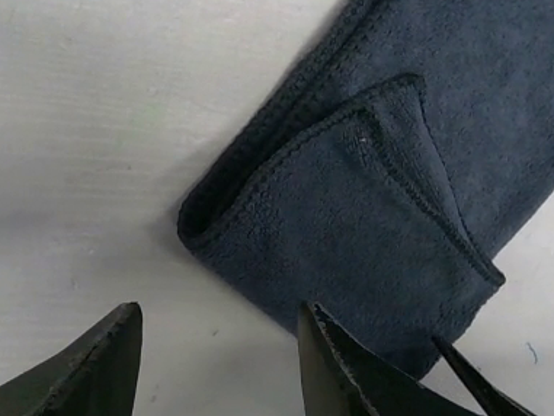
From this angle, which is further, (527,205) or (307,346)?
(527,205)

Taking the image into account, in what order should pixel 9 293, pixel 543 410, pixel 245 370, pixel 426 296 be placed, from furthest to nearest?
pixel 543 410, pixel 426 296, pixel 245 370, pixel 9 293

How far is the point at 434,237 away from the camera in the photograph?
0.824 feet

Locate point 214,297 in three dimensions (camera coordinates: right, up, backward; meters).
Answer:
(-0.024, -0.034, -0.218)

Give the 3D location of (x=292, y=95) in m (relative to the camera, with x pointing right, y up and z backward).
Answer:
(0.005, 0.039, -0.200)

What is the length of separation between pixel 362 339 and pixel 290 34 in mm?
142

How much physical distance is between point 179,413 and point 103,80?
13.9cm

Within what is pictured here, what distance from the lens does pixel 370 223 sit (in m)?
0.233

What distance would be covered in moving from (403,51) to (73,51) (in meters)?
0.116

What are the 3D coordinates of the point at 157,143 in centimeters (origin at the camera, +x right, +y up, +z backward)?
(-3.9, 2.1, -18.4)

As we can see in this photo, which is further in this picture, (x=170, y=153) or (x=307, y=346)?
(x=170, y=153)

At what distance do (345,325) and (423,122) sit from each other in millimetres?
94

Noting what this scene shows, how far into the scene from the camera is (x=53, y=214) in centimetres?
17.6

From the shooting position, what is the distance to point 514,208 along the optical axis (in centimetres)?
26.8

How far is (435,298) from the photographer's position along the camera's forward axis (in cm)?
27.1

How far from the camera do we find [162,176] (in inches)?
7.46

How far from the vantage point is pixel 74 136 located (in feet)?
0.561

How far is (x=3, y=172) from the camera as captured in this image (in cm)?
16.5

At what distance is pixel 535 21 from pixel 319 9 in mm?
98

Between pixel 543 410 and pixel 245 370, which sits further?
pixel 543 410

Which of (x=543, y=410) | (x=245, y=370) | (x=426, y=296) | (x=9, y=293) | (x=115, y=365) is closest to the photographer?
(x=115, y=365)

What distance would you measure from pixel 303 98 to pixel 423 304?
124mm

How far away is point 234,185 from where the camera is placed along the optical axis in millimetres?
201
